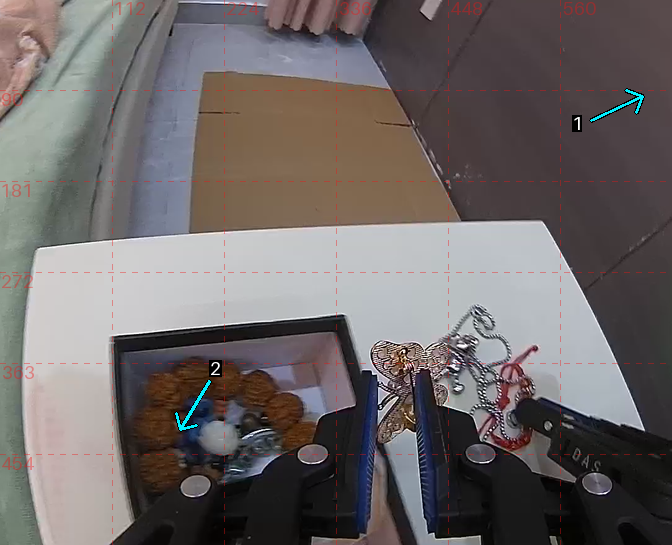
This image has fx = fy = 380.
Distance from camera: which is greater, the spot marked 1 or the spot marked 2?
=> spot marked 1
